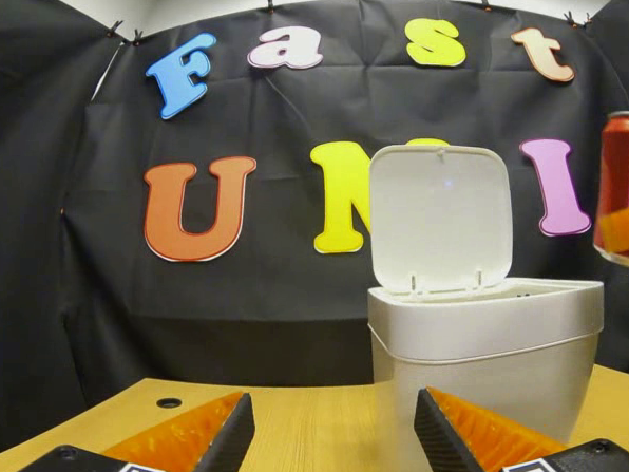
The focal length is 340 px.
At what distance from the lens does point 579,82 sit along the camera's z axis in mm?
688

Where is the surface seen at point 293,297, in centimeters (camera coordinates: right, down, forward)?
(-4.6, 15.1, 72.5)

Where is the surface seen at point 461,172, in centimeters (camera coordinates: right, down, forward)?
(16.9, -8.6, 35.9)

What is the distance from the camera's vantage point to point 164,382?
26.07 inches

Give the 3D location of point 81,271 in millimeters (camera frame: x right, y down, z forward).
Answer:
(-622, 95, 740)

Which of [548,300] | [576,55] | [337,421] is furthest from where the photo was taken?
[576,55]

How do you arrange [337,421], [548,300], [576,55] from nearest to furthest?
[548,300] → [337,421] → [576,55]

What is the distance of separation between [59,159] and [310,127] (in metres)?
0.712

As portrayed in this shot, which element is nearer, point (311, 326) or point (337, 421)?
point (337, 421)

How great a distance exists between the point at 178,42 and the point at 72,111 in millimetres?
426

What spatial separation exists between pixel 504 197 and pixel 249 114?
677 mm

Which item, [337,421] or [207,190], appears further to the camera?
[207,190]

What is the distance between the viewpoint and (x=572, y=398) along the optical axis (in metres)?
0.182

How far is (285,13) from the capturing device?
873mm

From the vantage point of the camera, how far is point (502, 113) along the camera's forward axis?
0.755m

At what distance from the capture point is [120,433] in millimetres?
381

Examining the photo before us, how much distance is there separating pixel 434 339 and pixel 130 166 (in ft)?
2.944

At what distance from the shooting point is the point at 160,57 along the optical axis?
88.0 cm

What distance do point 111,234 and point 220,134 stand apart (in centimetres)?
40.5

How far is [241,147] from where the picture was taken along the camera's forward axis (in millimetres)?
805

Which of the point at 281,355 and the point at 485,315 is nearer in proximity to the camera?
the point at 485,315

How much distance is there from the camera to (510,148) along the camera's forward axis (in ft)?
2.437

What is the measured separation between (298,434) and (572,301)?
1.459ft
